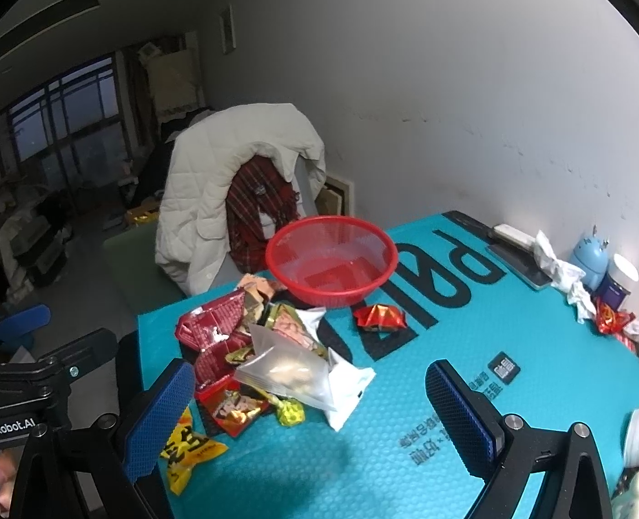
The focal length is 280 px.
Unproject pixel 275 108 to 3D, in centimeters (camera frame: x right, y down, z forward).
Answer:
(-14.3, -51.3, 84.7)

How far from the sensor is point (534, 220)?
46.4 cm

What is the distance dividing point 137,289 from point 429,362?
1091 mm

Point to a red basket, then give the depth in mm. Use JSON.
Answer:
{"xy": [333, 260], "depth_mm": 455}

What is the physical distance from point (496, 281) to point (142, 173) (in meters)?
2.47

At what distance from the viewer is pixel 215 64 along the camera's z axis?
198.9 cm

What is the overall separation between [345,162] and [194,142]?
21.10 inches

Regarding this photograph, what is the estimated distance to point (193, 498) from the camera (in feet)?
0.54

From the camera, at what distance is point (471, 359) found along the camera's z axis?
28.6 cm

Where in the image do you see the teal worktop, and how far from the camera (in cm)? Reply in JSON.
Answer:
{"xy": [362, 492], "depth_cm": 17.8}

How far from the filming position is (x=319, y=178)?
0.98 m

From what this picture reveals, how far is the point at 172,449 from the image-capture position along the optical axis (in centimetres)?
19.1

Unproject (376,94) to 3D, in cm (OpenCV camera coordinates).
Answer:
(17.5, -50.2, 73.4)

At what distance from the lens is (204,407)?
0.818 ft

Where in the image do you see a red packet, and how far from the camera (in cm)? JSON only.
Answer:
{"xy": [381, 318], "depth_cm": 31.7}

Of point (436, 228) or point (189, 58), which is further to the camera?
point (189, 58)

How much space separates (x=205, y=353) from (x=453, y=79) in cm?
71.8

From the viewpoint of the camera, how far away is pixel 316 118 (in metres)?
1.05

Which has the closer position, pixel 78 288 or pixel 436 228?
pixel 436 228

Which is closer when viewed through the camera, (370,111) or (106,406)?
(370,111)
